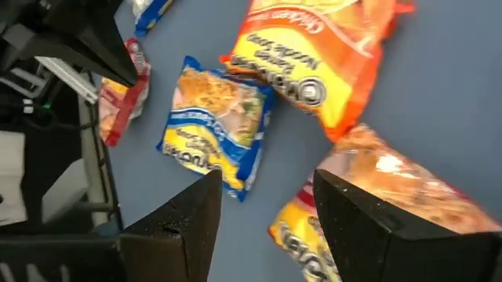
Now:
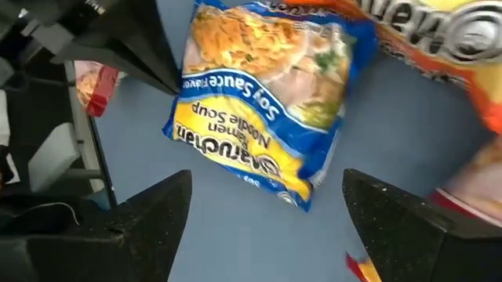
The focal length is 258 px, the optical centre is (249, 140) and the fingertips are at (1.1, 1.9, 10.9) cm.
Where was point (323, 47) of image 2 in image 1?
[248, 99]
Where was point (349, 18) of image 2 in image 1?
[262, 83]
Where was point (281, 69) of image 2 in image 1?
[225, 110]
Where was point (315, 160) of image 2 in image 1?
[245, 167]
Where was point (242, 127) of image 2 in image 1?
[206, 145]
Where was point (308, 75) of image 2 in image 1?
[239, 115]
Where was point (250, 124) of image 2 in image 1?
[210, 143]
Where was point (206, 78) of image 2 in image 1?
[186, 113]
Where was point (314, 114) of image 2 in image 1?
[243, 138]
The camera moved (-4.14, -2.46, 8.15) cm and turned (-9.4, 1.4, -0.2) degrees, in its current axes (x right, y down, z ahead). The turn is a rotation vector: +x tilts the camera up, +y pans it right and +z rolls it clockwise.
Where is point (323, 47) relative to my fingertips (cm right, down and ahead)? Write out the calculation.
Match in image 1: (248, 99)
Lens distortion: small
With the camera's turn undone = (248, 99) rotated by (9.4, -1.4, 0.2) degrees = (242, 54)
Parallax in x = 242 - 323 = -81 px
Pixels from centre = 242 - 249 = -7 px
Depth = (focal length × move right - pixels from centre × move ahead) / parallax = (258 × (-4.14) - (-7) × 8.15) / (-81) = (-1068.12 - (-57.05)) / (-81) = -1011.07 / (-81) = 12.5 cm
Right of the camera = (x - centre x) × depth / focal length = (323 - 249) × 12.5 / 258 = 3.6 cm
Down from the camera = (y - centre y) × depth / focal length = (47 - 140) × 12.5 / 258 = -4.5 cm
Offset = (right, down, depth) - fingertips = (3.6, -4.5, 12.5) - (1.1, 1.9, 10.9) = (2.5, -6.4, 1.6) cm
Is that point where the fingertips would close? no
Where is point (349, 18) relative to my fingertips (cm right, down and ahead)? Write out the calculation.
Match in image 1: (262, 83)
Lens distortion: small
With the camera's turn undone = (262, 83) rotated by (9.4, -1.4, 0.2) degrees = (256, 37)
Parallax in x = 256 - 349 = -93 px
Pixels from centre = 256 - 249 = 7 px
Depth = (focal length × move right - pixels from centre × move ahead) / parallax = (258 × (-4.14) - 7 × 8.15) / (-93) = (-1068.12 - 57.05) / (-93) = -1125.17 / (-93) = 12.1 cm
Right of the camera = (x - centre x) × depth / focal length = (349 - 249) × 12.1 / 258 = 4.7 cm
Down from the camera = (y - centre y) × depth / focal length = (18 - 140) × 12.1 / 258 = -5.7 cm
Offset = (right, down, depth) - fingertips = (4.7, -5.7, 12.1) - (1.1, 1.9, 10.9) = (3.6, -7.6, 1.2) cm
Is that point where the fingertips would close? no
